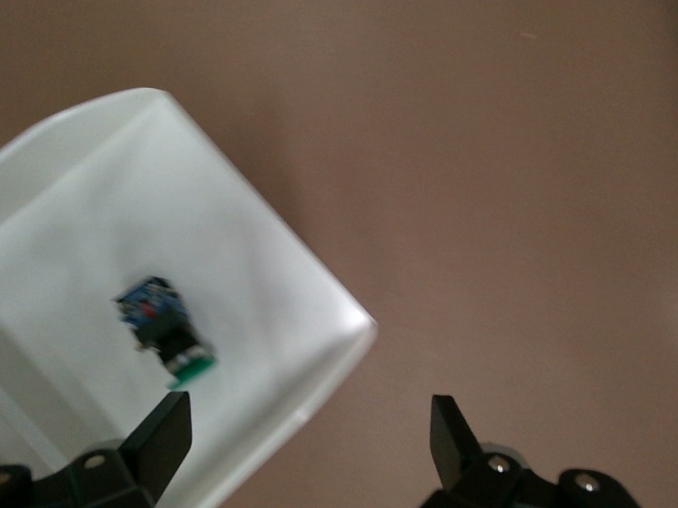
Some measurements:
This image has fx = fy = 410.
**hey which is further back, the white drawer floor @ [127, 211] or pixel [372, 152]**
Pixel [372, 152].

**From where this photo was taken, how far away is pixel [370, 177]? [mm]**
407 mm.

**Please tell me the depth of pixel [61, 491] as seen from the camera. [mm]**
99 mm.

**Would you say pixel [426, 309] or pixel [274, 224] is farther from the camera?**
Pixel [426, 309].

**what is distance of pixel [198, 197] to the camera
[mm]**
336 mm.

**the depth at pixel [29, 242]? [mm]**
329 mm.

